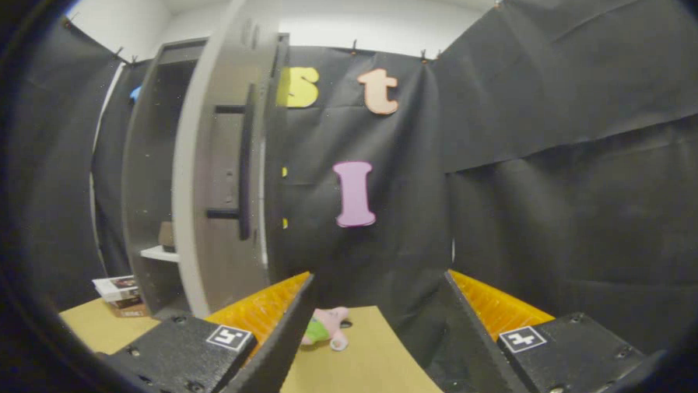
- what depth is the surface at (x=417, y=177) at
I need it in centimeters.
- 107.9 centimeters
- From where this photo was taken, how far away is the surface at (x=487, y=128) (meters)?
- 0.744 meters
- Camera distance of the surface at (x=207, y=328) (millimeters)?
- 74 millimeters
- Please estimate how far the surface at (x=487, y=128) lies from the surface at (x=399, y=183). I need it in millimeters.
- 474 millimeters
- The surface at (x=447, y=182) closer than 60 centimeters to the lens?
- no
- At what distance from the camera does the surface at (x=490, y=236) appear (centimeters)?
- 80.1 centimeters
